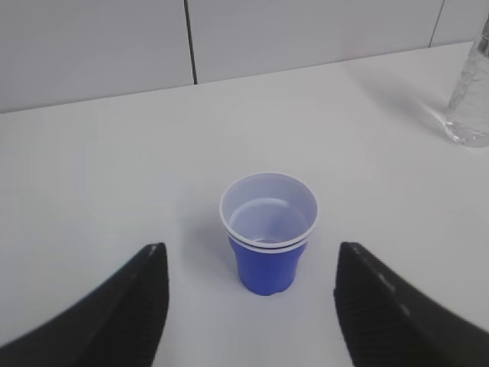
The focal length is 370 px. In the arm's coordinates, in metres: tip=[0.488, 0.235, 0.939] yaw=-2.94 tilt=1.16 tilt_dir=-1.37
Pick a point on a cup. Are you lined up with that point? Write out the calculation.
Cup: at (267, 230)
Spot straight below the gripper: below the image
Offset right in the image ≈ 0.017 m
Offset up in the image ≈ 0.119 m
Image right, in the arm's axes = (cos(yaw), sin(yaw)) = (cos(-2.94), sin(-2.94)) = (-0.980, -0.200)
Image up, in the arm's axes = (-sin(yaw), cos(yaw)) = (0.200, -0.980)
Move = offset right × image right + offset up × image up = 0.017 × (-0.980, -0.200) + 0.119 × (0.200, -0.980) = (0.007, -0.120) m
New position = tip + move = (0.488, 0.235) + (0.007, -0.120) = (0.495, 0.115) m
Distance to move = √(0.007² + (-0.120)²) = 0.120 m
Lined up (within 0.02 m)? 0.120 ≥ 0.02, so no
